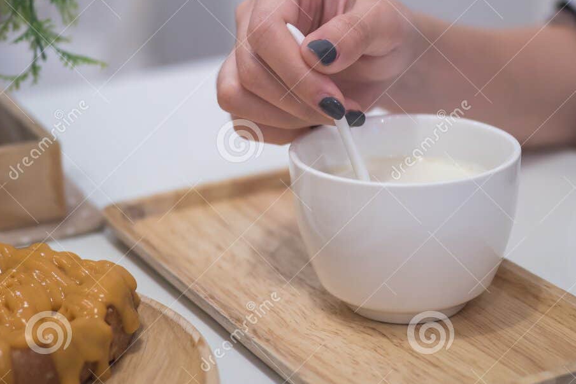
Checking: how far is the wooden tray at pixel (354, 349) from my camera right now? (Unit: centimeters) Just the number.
66.9

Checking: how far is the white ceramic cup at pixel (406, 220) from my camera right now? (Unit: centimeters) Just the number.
66.7

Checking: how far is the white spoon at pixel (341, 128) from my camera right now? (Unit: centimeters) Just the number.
72.8

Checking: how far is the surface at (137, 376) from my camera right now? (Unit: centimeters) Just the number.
63.9

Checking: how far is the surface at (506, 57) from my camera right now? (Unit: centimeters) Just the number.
92.6

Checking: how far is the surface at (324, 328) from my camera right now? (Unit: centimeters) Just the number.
68.7

